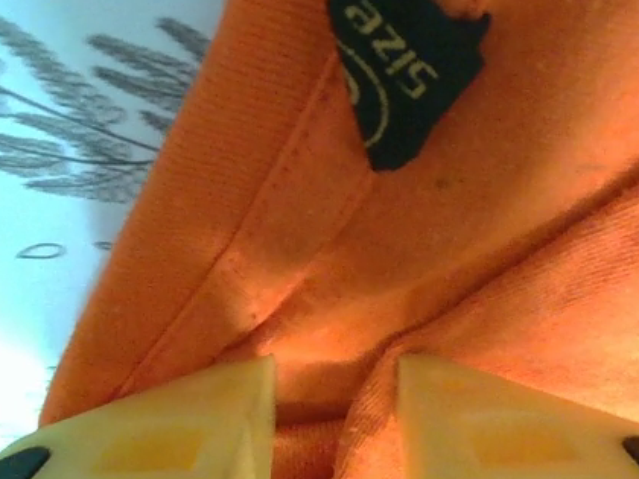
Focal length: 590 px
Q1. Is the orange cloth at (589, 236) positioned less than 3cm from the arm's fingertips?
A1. No.

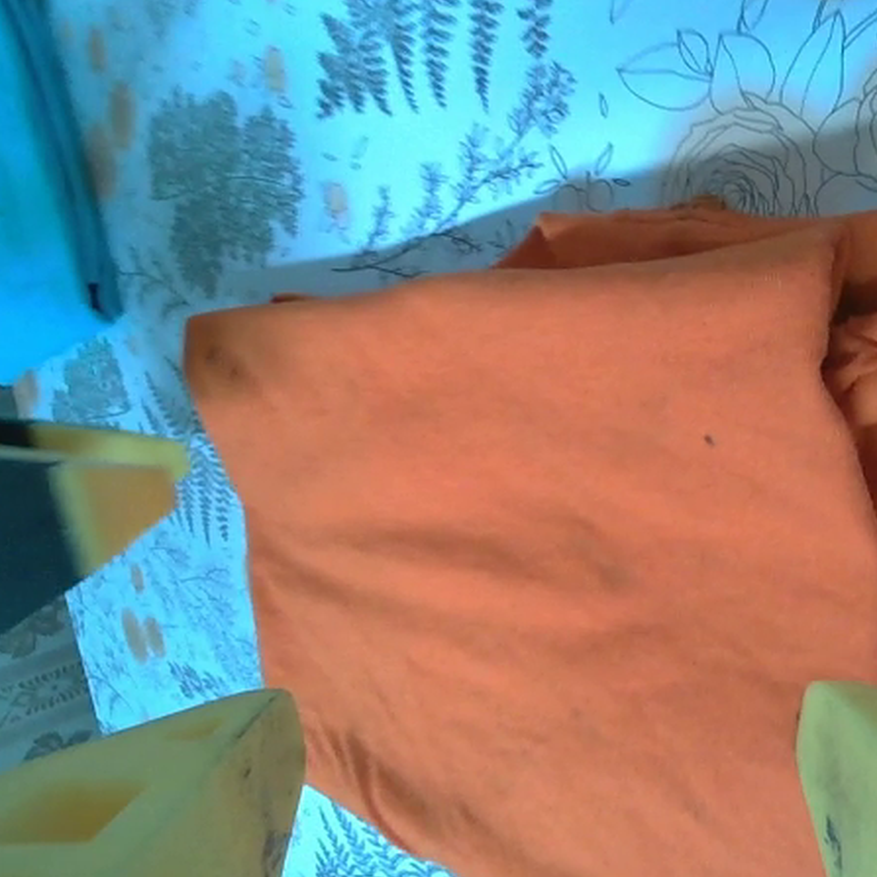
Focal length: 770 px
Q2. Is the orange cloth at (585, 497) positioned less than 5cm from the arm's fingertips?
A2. No.

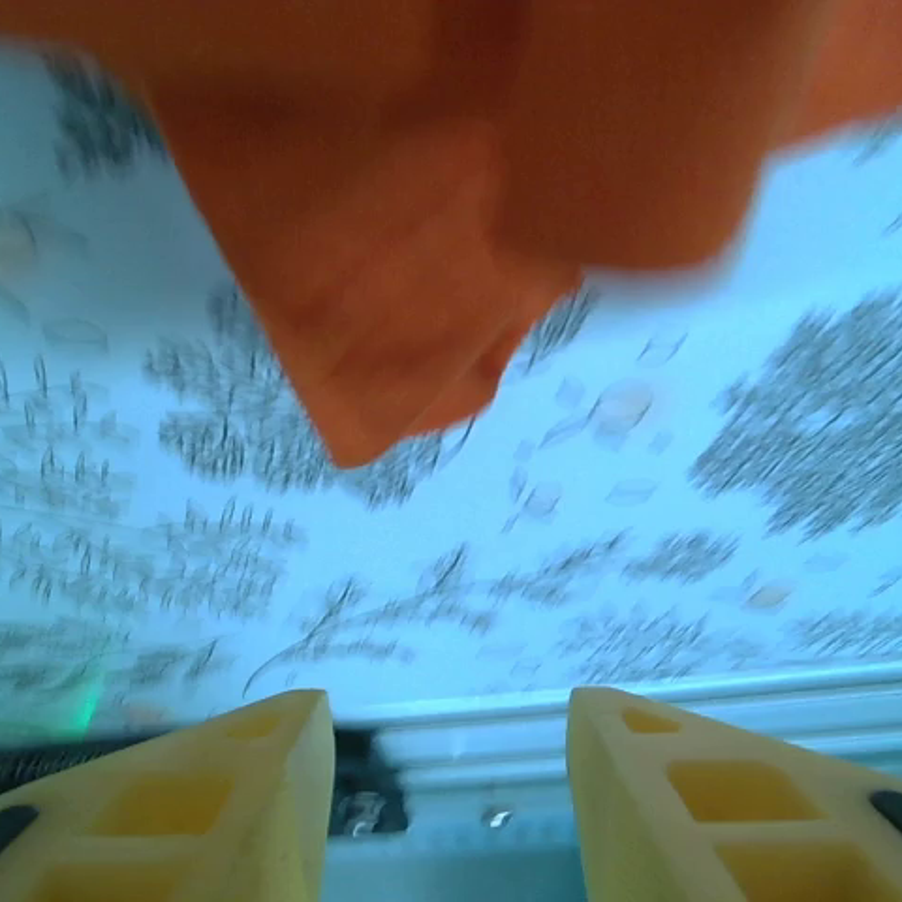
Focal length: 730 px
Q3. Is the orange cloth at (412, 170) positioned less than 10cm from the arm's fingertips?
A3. Yes.

